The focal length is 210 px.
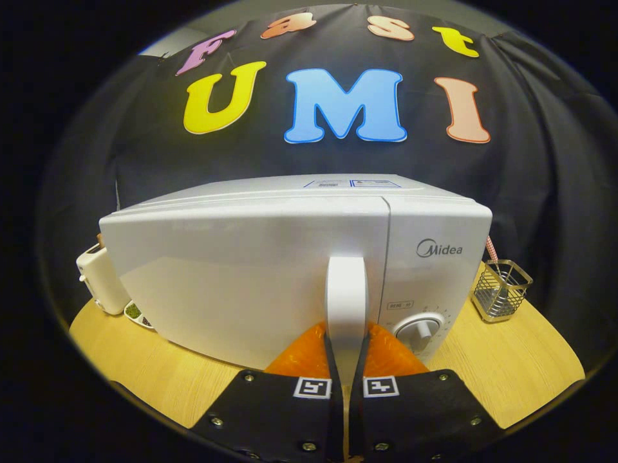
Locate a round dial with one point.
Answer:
(418, 331)

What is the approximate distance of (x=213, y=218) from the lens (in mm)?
119

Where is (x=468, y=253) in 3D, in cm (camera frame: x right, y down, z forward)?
(9.6, 1.5, 10.1)

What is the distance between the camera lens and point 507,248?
438 millimetres

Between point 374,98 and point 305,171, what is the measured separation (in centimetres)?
30.8

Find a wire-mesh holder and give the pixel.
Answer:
(500, 291)

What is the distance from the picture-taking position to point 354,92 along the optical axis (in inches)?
17.57

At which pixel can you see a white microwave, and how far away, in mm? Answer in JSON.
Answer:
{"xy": [239, 276], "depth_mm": 131}

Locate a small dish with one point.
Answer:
[137, 314]

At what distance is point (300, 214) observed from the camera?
0.110 meters

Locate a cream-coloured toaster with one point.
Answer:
(100, 277)

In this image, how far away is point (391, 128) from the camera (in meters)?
0.466

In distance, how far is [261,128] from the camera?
519 mm

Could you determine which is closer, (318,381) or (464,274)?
(318,381)

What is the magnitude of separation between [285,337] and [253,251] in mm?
89

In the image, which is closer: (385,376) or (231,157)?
(385,376)

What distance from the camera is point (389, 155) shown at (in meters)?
0.492

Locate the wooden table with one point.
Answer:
(510,379)

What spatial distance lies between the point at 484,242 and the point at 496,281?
279 mm

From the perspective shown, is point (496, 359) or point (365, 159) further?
point (365, 159)

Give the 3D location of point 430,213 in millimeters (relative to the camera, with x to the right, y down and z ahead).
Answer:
(64, -12, 98)

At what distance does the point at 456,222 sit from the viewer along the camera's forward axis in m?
0.097

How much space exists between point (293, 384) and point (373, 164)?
55.0cm
